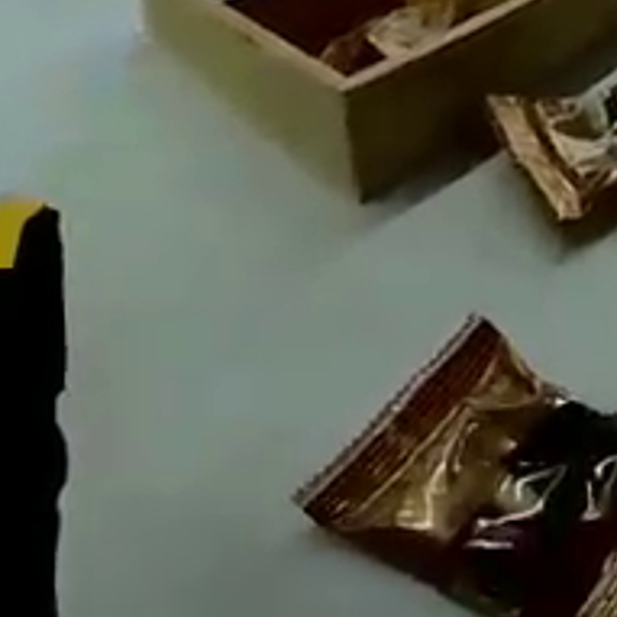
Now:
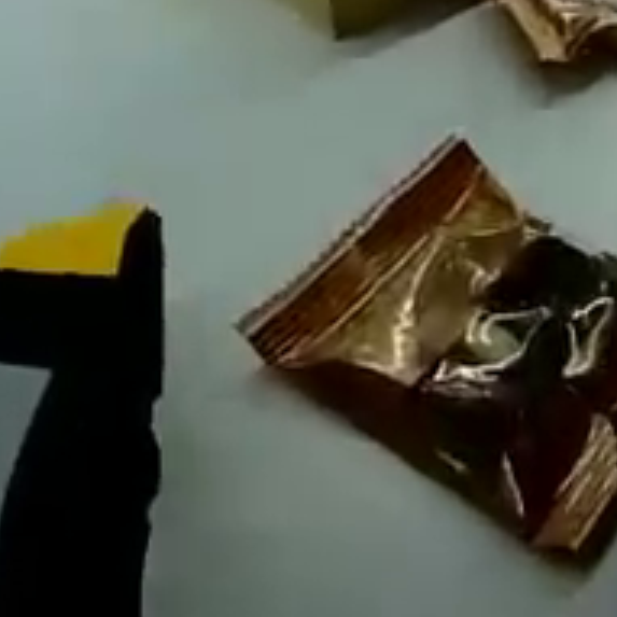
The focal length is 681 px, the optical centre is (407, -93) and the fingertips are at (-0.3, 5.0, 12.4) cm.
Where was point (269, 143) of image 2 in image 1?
[305, 318]
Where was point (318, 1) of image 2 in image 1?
[340, 171]
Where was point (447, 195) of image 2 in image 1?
[472, 373]
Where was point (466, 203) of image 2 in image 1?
[490, 378]
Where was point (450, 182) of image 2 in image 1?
[474, 360]
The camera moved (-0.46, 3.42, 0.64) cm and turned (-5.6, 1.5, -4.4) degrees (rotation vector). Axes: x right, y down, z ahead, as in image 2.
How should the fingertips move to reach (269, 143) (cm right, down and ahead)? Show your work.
In image 1: (305, 318)
Lens distortion: too large to triangulate
Estimated depth: about 17.1 cm
Right of the camera: about -3.7 cm
Down from the camera: about 6.3 cm
From the fingertips = (right, down, depth) - fingertips = (-3.7, 6.3, 17.1) - (-0.3, 5.0, 12.4) = (-3.4, 1.3, 4.7) cm
Between the fingers? no
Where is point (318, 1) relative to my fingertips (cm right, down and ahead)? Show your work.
In image 1: (340, 171)
Lens distortion: too large to triangulate
Estimated depth: about 22.1 cm
Right of the camera = (x - centre x) * depth / focal length = (318 - 407) * 22.1 / 681 = -2.9 cm
Down from the camera = (y - centre y) * depth / focal length = (1 - (-93)) * 22.1 / 681 = 3.1 cm
From the fingertips = (right, down, depth) - fingertips = (-2.9, 3.1, 22.1) - (-0.3, 5.0, 12.4) = (-2.6, -1.9, 9.7) cm
Between the fingers? no
